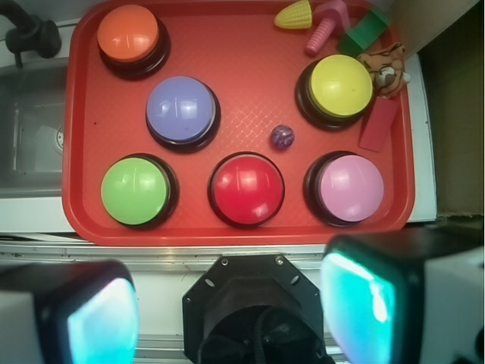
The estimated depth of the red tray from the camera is 30.1 cm.
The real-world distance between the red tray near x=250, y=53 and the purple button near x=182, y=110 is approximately 11.9 cm.
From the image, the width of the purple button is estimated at 7.4 cm.
